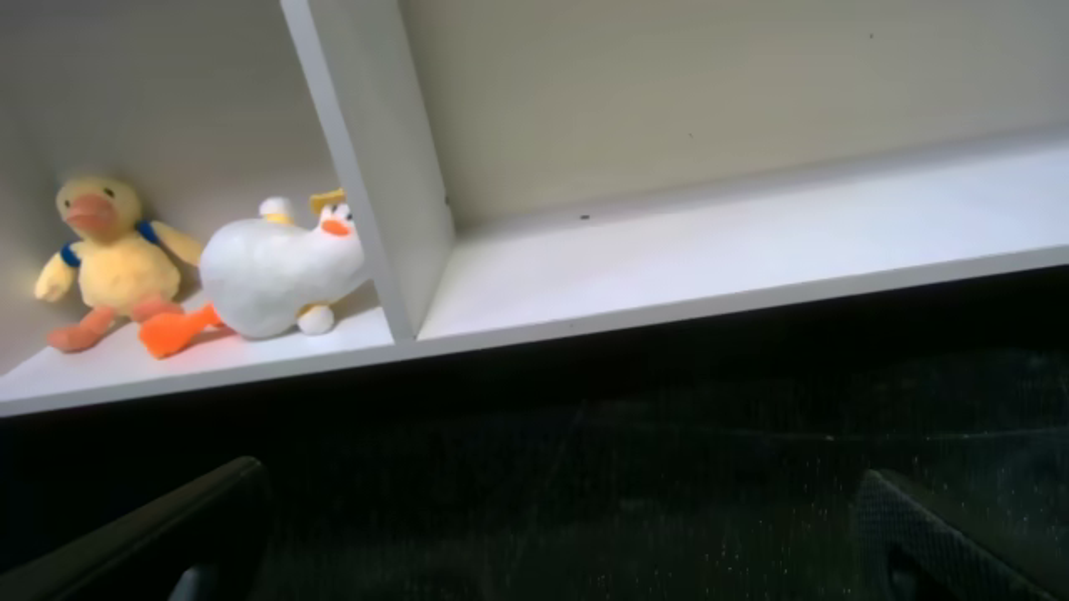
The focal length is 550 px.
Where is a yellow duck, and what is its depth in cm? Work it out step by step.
Pixel: (121, 264)
Endpoints: (102, 336), (135, 195)
Span in pixels = √((135 - 102)² + (336 - 195)²) = 145 px
Real span ≈ 11.3 cm
Distance = focal length · real span / span in pixels = 550 · 11.3 / 145 = 42.9 cm
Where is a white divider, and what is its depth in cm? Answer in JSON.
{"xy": [346, 32], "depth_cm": 28.0}
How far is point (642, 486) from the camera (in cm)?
31.0
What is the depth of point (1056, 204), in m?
0.328
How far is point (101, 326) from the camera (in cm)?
41.1
